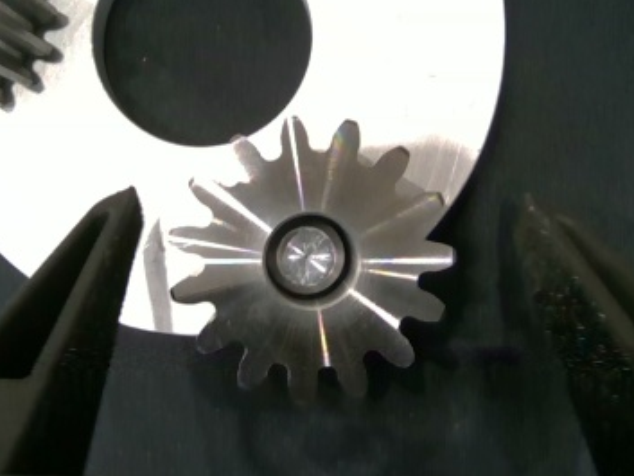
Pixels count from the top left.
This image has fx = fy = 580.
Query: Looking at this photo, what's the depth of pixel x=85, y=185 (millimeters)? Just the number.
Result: 131
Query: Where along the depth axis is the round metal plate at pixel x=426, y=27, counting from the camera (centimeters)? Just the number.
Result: 13.3
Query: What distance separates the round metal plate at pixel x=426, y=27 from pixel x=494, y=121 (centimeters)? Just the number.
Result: 2.8
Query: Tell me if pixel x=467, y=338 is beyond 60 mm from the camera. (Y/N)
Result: Y
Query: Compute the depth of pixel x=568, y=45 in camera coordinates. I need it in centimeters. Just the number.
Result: 14.2
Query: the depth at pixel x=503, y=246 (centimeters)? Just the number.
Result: 14.4
